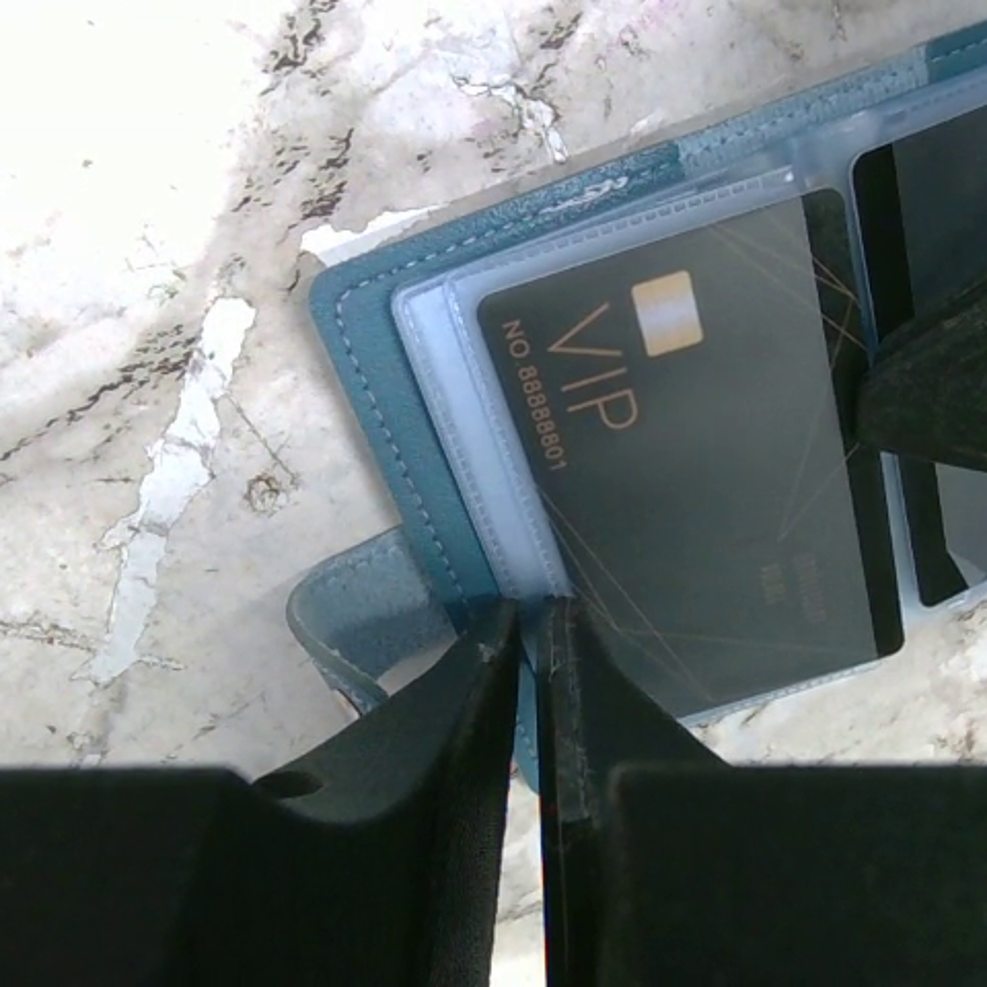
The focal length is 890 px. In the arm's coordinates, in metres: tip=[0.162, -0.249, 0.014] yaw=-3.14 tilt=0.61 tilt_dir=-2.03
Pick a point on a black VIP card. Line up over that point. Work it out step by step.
Black VIP card: pixel (677, 350)
Going straight down, the gripper lands at: (520, 599)
Offset right in the image ≈ 0.022 m
Offset up in the image ≈ 0.043 m
Image right, in the arm's axes = (cos(yaw), sin(yaw)) = (cos(-3.14), sin(-3.14)) = (-1.000, -0.002)
Image up, in the arm's axes = (-sin(yaw), cos(yaw)) = (0.002, -1.000)
Move = offset right × image right + offset up × image up = 0.022 × (-1.000, -0.002) + 0.043 × (0.002, -1.000) = (-0.022, -0.043) m
Target = tip + move = (0.162, -0.249) + (-0.022, -0.043) = (0.140, -0.292) m
Distance to move = √((-0.022)² + (-0.043)²) = 0.048 m
Lined up before moving (within 0.02 m)? 0.048 ≥ 0.02, so no
